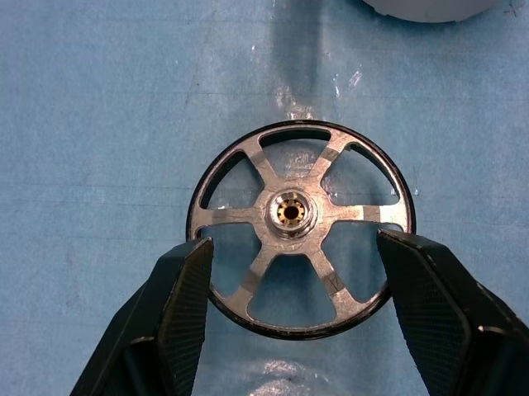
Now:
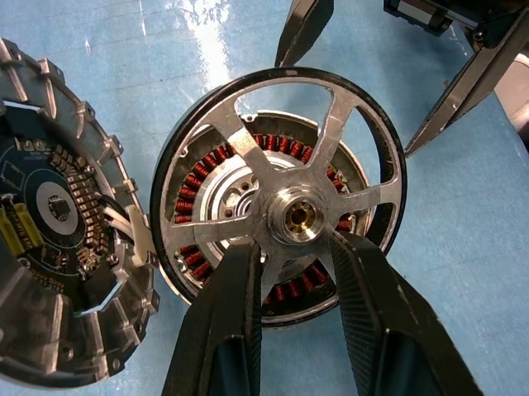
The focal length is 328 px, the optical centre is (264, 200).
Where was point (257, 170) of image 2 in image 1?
moved
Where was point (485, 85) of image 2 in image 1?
out of view
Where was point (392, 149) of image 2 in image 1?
moved
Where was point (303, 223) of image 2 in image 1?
moved
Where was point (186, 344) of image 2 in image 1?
on the gripper
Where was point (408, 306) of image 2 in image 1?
on the gripper
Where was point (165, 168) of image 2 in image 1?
moved
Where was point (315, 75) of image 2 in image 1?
moved
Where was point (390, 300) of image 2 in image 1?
on the gripper
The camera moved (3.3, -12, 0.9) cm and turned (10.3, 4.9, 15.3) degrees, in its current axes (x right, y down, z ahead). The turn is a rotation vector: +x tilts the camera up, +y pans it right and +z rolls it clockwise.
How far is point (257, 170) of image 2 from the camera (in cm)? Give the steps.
Match in image 1: it moved, so can't triangulate
Depth by eye ≈ 9.6 cm
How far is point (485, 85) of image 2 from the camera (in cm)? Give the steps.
Match in image 1: out of view, so can't triangulate
Depth by eye ≈ 13.7 cm
